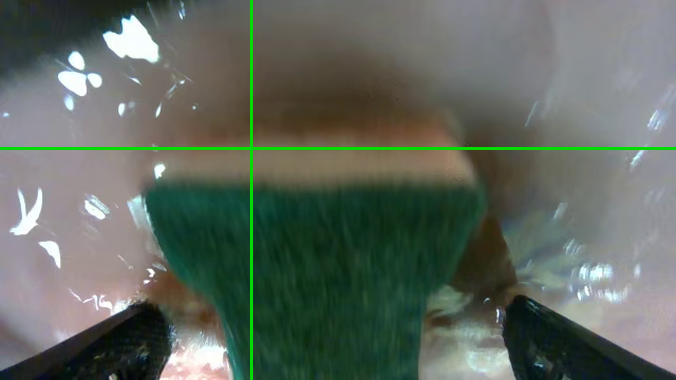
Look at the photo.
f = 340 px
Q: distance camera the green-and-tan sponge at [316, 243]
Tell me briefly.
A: Depth: 68 millimeters.
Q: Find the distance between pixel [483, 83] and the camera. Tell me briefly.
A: 70 millimeters or so.
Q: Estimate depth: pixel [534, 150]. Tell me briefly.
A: It's about 76 millimeters away.
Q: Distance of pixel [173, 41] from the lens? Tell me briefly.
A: Roughly 64 millimeters.
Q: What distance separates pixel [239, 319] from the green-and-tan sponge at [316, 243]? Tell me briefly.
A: Close to 27 millimeters.
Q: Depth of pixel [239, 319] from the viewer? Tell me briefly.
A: It's 77 millimeters away.
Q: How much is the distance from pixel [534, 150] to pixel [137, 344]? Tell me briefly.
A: About 101 millimeters apart.
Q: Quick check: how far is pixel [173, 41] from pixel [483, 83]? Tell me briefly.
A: About 61 millimeters.
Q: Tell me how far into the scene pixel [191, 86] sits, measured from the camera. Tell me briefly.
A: About 68 millimeters.
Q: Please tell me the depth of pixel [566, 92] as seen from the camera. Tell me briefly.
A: It's 71 millimeters away.
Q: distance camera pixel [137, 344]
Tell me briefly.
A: Roughly 79 millimeters from the viewpoint.
